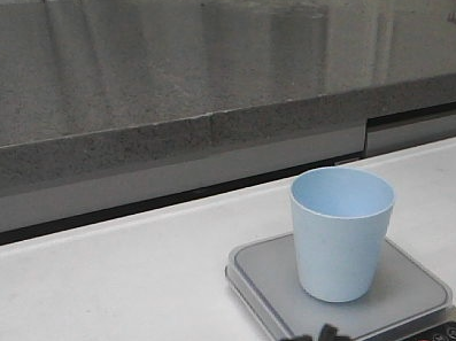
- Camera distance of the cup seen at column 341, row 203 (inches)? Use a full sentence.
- The estimated depth of the cup seen at column 341, row 203 from the camera is 18 in.
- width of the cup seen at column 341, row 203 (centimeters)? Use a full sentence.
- From the image, the width of the cup seen at column 341, row 203 is estimated at 7 cm.
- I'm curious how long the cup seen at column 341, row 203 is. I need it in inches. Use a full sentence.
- Based on the photo, the length of the cup seen at column 341, row 203 is estimated at 4 in.
